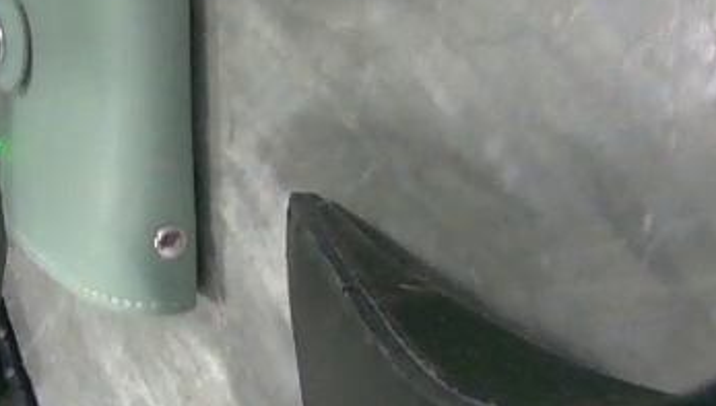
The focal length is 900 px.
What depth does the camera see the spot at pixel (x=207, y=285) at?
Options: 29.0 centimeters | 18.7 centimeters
18.7 centimeters
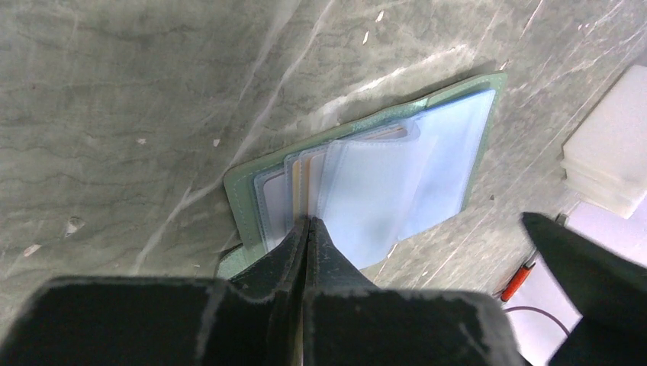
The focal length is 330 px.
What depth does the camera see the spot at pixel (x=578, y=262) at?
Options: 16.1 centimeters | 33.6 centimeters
16.1 centimeters
